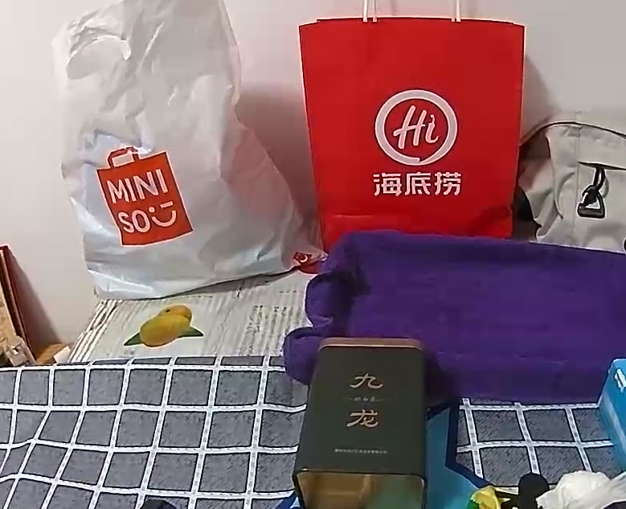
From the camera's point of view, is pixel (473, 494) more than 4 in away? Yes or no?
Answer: yes
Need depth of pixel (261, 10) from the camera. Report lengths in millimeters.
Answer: 575 mm
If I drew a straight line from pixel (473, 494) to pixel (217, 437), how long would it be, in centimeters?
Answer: 20.1 cm
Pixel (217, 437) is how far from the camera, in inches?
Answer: 14.3 in
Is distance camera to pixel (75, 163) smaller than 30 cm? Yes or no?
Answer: no
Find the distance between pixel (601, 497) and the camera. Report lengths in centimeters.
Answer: 20.7 cm
